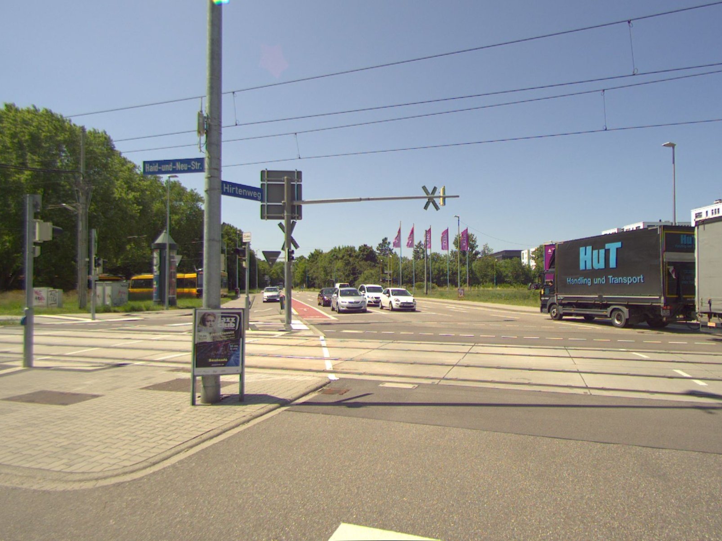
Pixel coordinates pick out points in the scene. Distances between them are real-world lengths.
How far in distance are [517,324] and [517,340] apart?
449 centimetres

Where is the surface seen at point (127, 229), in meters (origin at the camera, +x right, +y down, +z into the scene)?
(-28.20, -4.75, 56.24)

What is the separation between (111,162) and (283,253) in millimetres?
41461

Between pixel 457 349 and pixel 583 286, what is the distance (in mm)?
11103

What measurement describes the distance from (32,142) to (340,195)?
129 ft

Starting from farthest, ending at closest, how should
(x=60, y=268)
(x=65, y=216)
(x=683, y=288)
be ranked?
(x=60, y=268), (x=65, y=216), (x=683, y=288)

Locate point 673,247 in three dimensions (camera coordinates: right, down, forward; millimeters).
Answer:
(10957, -774, 14857)

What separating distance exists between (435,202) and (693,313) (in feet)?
37.2

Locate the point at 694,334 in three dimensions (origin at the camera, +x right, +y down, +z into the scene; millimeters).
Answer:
(10592, 1952, 13396)

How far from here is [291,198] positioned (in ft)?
64.5

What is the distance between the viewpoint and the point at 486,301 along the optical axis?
36960mm

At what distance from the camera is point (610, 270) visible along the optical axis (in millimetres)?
17688

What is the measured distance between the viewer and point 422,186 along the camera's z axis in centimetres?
2137

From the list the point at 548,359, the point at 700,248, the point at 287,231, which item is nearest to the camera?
the point at 548,359

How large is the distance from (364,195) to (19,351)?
43.9ft

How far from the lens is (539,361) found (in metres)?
9.29

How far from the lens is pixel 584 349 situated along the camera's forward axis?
1077cm

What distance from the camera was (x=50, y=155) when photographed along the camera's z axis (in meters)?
44.5

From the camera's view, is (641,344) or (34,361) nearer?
(34,361)

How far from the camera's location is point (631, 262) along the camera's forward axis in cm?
1649

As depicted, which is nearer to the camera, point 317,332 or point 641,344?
point 641,344

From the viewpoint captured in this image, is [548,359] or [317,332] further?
[317,332]

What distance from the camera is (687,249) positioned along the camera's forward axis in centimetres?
1510
